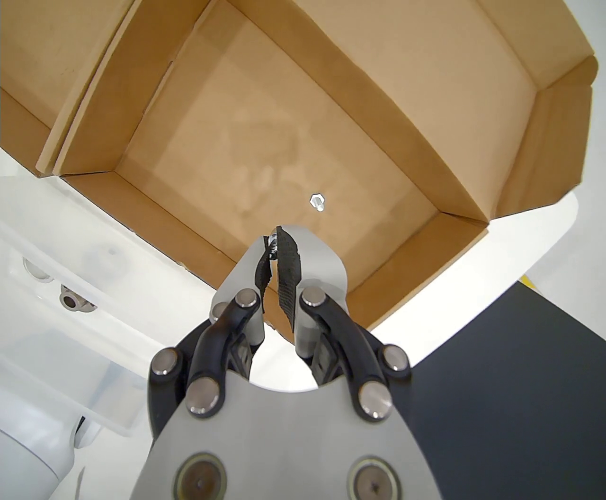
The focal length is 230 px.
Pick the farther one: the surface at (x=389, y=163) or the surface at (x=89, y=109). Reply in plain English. Of the two, the surface at (x=389, y=163) and the surface at (x=89, y=109), the farther is the surface at (x=389, y=163).
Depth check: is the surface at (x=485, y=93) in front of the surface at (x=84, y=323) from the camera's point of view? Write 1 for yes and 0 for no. 1
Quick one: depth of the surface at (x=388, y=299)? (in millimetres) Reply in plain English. Along the camera's viewing axis, the surface at (x=388, y=299) is 228 mm out.
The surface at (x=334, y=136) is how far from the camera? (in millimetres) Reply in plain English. Seen from the camera, the surface at (x=334, y=136) lies at a depth of 224 mm.
